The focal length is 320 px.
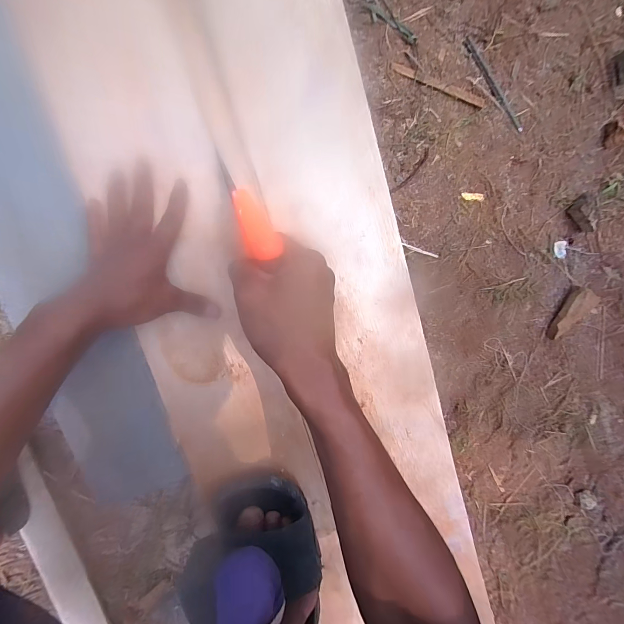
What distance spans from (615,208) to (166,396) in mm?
920

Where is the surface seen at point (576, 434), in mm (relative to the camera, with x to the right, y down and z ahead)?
(591, 274, 716)

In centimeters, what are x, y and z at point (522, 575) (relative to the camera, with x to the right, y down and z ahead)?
(48.0, 60.0, 72.8)

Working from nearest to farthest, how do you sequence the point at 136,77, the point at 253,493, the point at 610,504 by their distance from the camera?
1. the point at 136,77
2. the point at 253,493
3. the point at 610,504

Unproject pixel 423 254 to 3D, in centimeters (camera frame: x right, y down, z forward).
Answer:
(21.8, -11.3, 62.3)

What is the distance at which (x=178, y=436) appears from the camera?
0.376m

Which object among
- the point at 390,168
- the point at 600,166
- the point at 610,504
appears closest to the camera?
the point at 390,168

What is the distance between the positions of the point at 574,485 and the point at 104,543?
1.009 metres

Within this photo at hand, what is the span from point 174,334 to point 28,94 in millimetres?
304

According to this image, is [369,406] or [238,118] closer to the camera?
[238,118]

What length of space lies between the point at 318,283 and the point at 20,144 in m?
0.373

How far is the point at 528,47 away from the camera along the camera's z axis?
0.607 meters

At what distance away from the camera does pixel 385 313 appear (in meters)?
0.396

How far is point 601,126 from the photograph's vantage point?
65.1 centimetres

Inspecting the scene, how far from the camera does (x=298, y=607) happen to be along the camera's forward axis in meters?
0.393

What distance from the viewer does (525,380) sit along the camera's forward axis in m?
0.683

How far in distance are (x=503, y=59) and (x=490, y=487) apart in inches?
34.11

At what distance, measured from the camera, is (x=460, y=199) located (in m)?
0.618

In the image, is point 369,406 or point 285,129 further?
point 369,406

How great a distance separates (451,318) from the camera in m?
0.648

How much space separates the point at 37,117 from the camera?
1.152ft

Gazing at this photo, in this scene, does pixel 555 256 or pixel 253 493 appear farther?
pixel 555 256

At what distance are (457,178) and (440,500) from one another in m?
0.552
